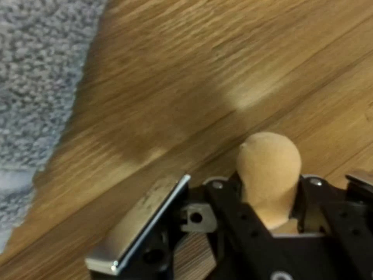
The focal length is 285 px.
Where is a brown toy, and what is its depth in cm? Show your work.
Pixel: (270, 161)
Edges: (238, 174), (297, 187)
Apparent size = √((297 − 238)² + (187 − 174)²) = 60 px
True size ≈ 2.8 cm
Depth = focal length × true size / apparent size = 285 × 2.8 / 60 = 13.3 cm
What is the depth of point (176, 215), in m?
0.103
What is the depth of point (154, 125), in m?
0.145
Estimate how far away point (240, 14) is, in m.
0.139
